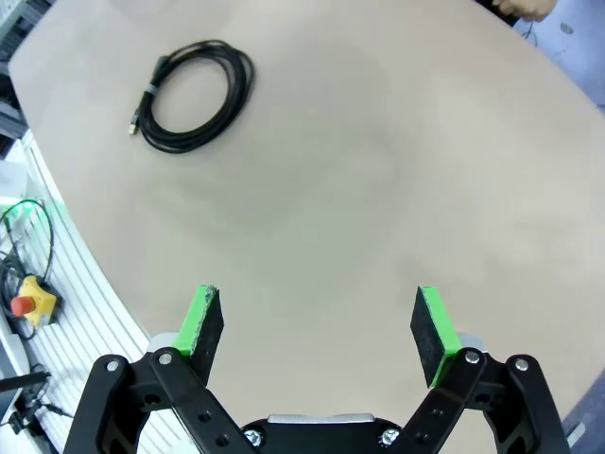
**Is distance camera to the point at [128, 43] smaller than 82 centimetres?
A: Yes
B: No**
A

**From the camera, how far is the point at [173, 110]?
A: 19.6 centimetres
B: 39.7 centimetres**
B

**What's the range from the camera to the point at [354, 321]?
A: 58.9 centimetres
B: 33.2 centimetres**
B

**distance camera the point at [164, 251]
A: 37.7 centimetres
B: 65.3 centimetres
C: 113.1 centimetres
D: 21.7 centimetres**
A

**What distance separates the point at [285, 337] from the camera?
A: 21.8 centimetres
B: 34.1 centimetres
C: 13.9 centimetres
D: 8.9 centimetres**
B

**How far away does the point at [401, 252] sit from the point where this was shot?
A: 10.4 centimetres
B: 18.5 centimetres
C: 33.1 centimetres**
C

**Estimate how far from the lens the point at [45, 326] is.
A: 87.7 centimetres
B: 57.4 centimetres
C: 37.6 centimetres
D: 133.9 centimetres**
B

